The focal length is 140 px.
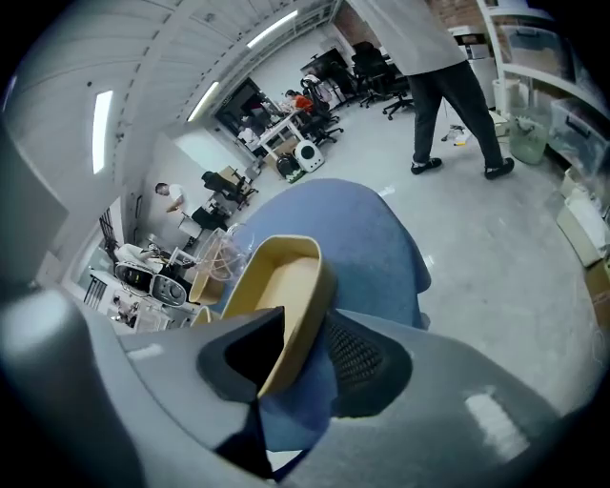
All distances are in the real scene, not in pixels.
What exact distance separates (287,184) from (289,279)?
2.234 metres

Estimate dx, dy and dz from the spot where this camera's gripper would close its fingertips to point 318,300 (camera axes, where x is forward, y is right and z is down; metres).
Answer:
(0.018, 0.019, 0.001)

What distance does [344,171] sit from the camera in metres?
1.459

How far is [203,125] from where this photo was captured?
3085 mm

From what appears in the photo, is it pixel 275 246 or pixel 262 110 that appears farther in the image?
pixel 262 110

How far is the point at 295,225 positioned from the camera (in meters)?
0.255

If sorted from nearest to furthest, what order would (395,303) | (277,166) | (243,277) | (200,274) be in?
1. (395,303)
2. (243,277)
3. (200,274)
4. (277,166)

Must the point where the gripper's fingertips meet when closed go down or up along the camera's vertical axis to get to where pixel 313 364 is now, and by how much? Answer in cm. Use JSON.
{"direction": "down", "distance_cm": 6.6}

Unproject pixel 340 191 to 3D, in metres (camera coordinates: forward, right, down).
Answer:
(0.229, 0.059, -0.082)

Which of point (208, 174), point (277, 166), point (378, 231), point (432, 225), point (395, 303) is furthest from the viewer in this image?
point (208, 174)

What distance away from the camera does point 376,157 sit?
124.7cm

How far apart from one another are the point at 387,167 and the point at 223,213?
12.489 ft

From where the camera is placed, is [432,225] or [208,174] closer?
[432,225]

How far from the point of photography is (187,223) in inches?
143.46

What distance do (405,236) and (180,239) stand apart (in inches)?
237.07

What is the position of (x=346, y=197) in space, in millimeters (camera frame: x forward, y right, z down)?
(212, 63, -66)

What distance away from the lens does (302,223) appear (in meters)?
0.246

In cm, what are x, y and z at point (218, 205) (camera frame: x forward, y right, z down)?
(322.5, -215.6, -87.5)

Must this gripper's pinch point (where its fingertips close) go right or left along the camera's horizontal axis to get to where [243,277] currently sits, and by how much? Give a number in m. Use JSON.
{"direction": "left", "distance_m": 0.078}

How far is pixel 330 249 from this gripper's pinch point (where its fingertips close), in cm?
9.3

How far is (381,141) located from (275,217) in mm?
1747

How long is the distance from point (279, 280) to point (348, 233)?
11.5 cm

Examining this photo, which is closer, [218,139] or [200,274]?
[200,274]

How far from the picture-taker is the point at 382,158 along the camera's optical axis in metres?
1.193

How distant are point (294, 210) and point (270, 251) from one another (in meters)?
0.119

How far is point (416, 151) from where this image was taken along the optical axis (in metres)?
0.771

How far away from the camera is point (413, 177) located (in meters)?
0.886
